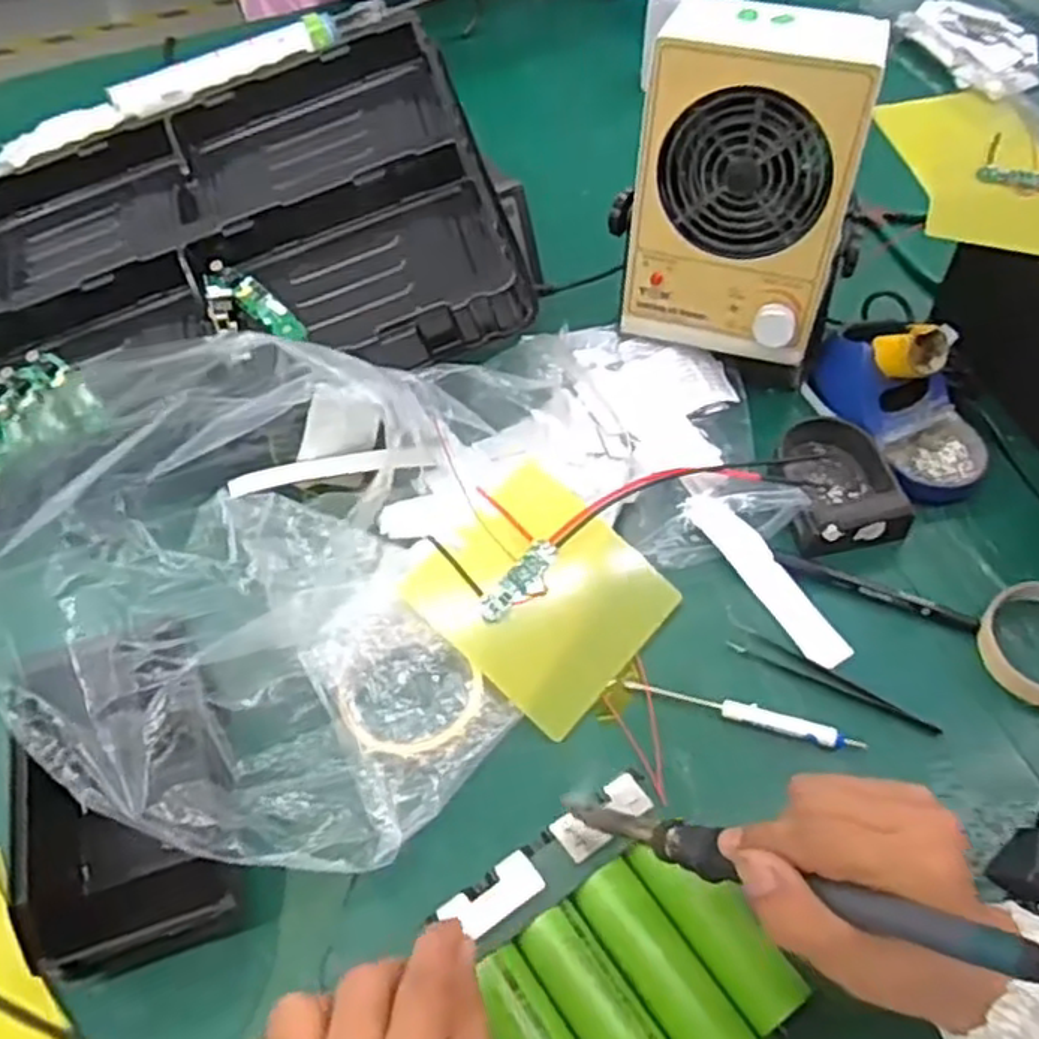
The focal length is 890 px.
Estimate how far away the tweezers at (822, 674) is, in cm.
56.8
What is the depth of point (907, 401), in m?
0.616
